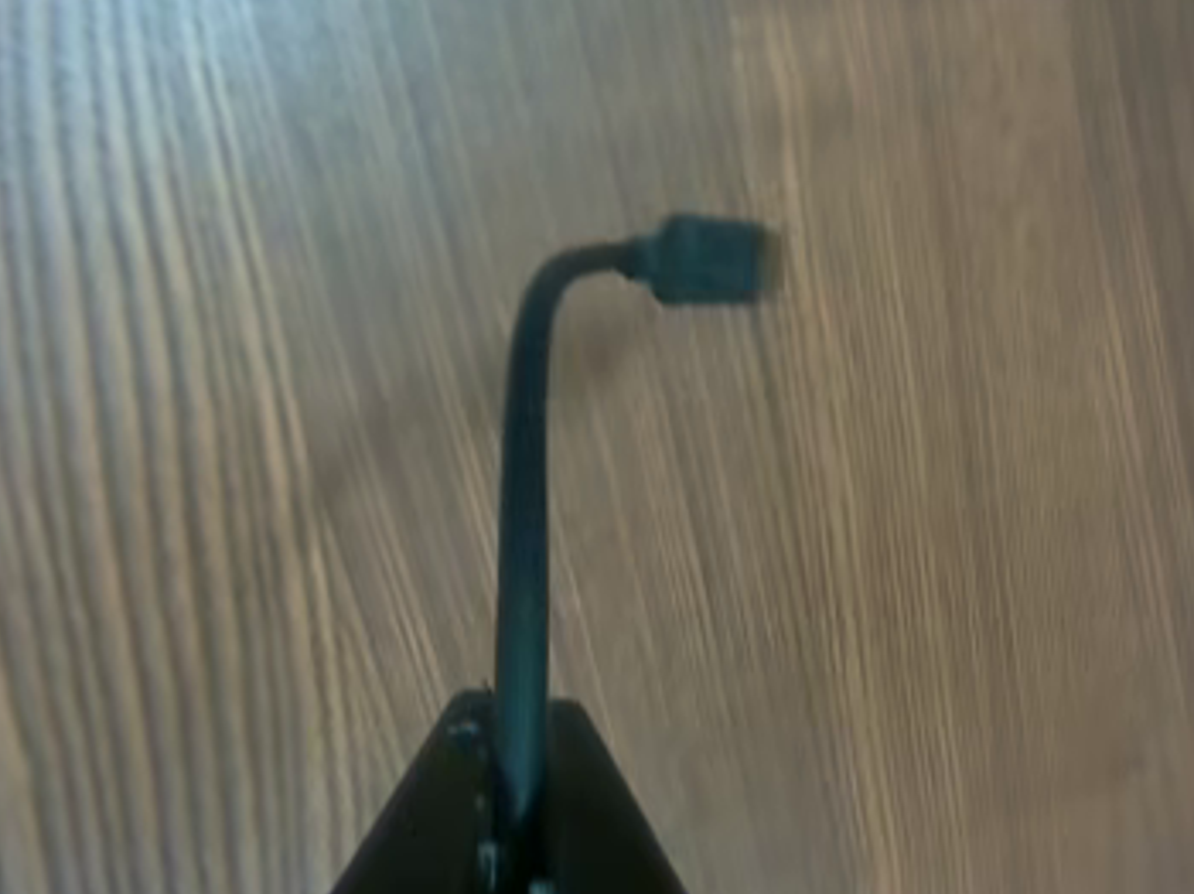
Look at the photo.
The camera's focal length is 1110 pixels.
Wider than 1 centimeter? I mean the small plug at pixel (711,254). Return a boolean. True
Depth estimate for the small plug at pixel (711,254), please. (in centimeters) It's roughly 27.3 centimeters from the lens.
